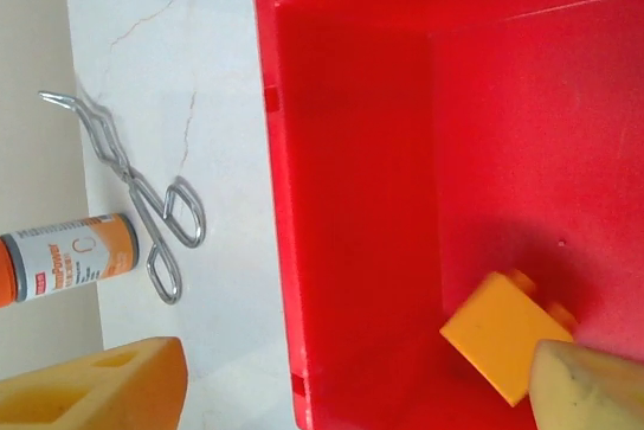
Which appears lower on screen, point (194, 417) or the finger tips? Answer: point (194, 417)
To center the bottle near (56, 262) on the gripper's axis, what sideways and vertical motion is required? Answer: 22.6 cm left, 12.9 cm down
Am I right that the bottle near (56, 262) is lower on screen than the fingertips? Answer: no
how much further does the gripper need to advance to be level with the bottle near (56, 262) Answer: 21.6 cm
